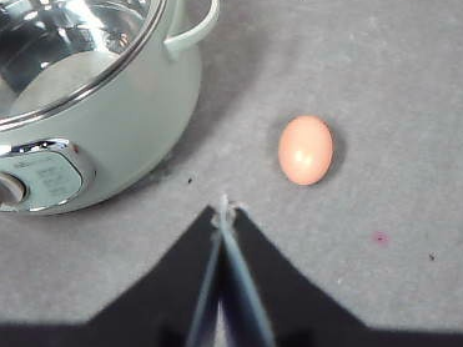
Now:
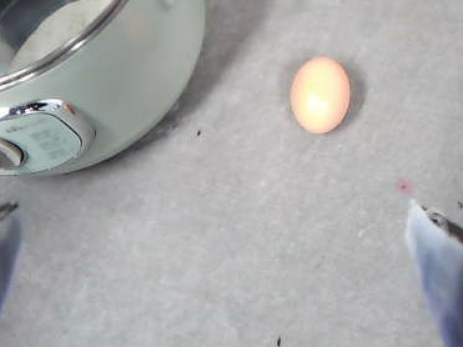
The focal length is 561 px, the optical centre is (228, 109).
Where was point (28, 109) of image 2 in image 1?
[36, 146]
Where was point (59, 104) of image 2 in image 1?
[66, 143]
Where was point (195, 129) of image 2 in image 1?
[186, 177]
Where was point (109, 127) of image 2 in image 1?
[108, 169]
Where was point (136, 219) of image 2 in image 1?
[126, 260]
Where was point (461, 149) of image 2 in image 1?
[432, 206]
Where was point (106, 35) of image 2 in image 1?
[116, 82]
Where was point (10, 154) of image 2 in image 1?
[14, 189]
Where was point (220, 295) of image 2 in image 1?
hidden
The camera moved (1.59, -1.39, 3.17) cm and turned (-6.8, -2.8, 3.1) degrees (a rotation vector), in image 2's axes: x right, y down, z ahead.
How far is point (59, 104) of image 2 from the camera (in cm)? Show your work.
In image 1: (66, 143)
Lens distortion: small
With the camera's turn undone = (66, 143) rotated by (6.8, 2.8, -3.1) degrees = (96, 84)
Shift in x = 96 − 59 = 37 px
Pixels from centre = 96 − 228 = -132 px
Depth = (focal length × move right − pixels from centre × move ahead) ÷ shift = (561 × 1.59 − (-132) × 3.17) ÷ 37 = (891.99 − (-418.44)) ÷ 37 = 1310.43 ÷ 37 = 35.4 cm
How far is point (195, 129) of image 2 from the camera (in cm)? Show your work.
In image 1: (186, 177)
Lens distortion: small
With the camera's turn undone = (186, 177) rotated by (6.8, 2.8, -3.1) degrees = (216, 111)
Shift in x = 216 − 195 = 21 px
Pixels from centre = 216 − 228 = -12 px
Depth = (focal length × move right − pixels from centre × move ahead) ÷ shift = (561 × 1.59 − (-12) × 3.17) ÷ 21 = (891.99 − (-38.04)) ÷ 21 = 930.03 ÷ 21 = 44.3 cm
